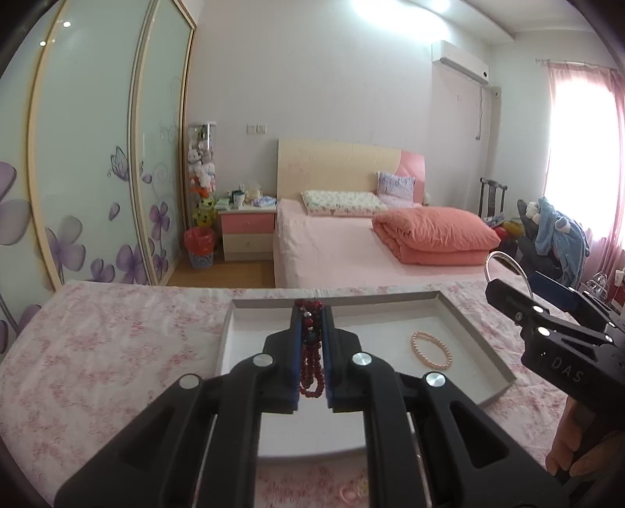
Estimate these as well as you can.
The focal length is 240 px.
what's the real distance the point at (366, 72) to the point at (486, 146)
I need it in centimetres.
Roughly 182 cm

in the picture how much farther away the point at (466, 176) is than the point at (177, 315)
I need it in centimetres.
Roughly 206 cm

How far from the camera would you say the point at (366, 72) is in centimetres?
Roughly 173 cm

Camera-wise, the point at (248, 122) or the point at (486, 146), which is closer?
The point at (248, 122)

